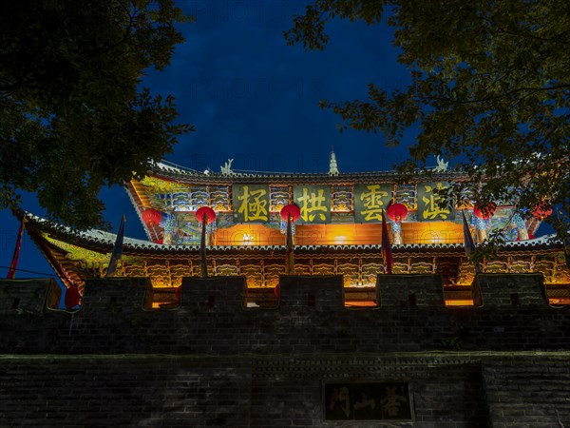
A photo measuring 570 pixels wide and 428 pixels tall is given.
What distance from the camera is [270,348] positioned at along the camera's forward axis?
640cm

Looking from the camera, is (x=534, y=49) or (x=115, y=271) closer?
(x=534, y=49)

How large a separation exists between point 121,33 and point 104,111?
3.88 feet

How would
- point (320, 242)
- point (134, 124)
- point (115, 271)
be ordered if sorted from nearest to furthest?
point (134, 124)
point (115, 271)
point (320, 242)

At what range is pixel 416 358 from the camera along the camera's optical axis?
6215 millimetres

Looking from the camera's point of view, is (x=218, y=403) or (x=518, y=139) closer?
(x=218, y=403)

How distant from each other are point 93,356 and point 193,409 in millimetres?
1362

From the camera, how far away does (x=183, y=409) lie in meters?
5.97

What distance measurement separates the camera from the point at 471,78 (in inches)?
322

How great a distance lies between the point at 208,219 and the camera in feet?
54.9

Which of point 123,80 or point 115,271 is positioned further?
point 115,271

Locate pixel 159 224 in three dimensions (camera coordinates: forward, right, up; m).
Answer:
(17.64, -4.14, -0.36)

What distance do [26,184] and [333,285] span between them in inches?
167

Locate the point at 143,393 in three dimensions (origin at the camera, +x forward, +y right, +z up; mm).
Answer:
(6074, -1597, -2027)

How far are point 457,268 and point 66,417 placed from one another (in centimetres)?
1090

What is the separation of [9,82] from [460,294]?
9.40 m

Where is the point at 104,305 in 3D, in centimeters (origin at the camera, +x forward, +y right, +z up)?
(673, -226, -115)

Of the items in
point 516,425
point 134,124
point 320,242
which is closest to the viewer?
point 516,425

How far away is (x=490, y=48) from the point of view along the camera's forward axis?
795cm

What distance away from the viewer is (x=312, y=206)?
1698 cm

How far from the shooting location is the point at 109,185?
689 centimetres

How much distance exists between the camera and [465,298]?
11609 millimetres

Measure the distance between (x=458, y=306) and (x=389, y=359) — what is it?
1.10 m
